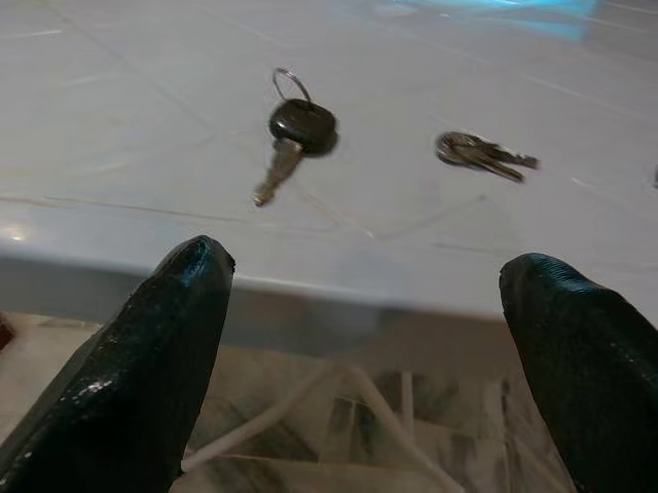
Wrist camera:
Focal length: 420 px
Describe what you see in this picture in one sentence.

Two dark gripper fingers are open in front of a glossy white surface, on which lie a black-headed key with a metal ring and a small bunch of metal keys.

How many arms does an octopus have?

Eight

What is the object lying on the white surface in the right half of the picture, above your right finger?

A small bunch of metal keys

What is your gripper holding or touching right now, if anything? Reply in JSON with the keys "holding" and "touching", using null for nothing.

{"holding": null, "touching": null}

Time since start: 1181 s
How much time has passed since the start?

1181 seconds

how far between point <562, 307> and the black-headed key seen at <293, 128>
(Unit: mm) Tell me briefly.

Roughly 165 millimeters in a straight line.

